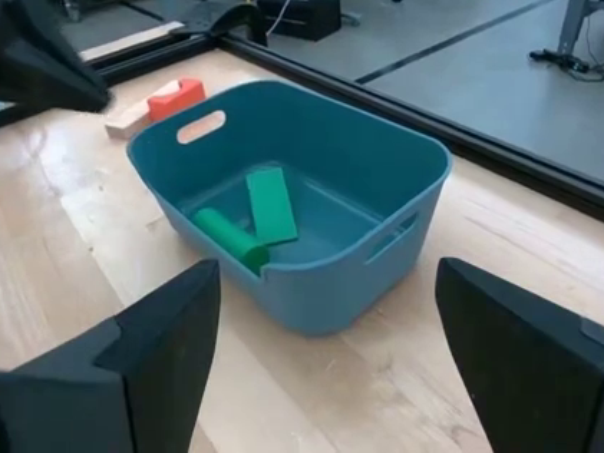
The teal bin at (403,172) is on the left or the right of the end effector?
right

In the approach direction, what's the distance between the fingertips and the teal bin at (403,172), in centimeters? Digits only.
20.5

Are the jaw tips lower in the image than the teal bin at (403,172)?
yes

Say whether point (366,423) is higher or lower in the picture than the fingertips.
lower

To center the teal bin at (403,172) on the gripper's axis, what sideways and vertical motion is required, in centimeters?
right by 7.2 / down by 4.0

